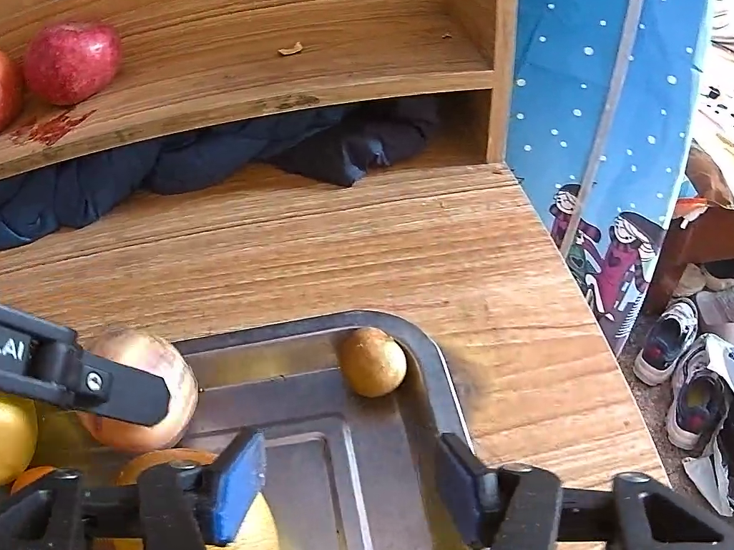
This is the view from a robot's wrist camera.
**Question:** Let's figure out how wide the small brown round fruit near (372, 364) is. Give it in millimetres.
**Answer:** The physical width of the small brown round fruit near (372, 364) comes out to 30 mm.

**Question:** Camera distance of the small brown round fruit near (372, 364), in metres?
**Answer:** Measured from the camera, the small brown round fruit near (372, 364) is 0.216 m away.

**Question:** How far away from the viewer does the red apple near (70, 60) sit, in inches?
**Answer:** The distance between the lens and the red apple near (70, 60) is 10.9 in.

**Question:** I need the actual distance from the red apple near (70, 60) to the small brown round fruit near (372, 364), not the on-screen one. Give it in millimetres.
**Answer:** The distance of the red apple near (70, 60) from the small brown round fruit near (372, 364) is about 268 mm.

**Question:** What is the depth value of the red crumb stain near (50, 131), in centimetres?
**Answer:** From the lens, the red crumb stain near (50, 131) is about 29.3 cm away.

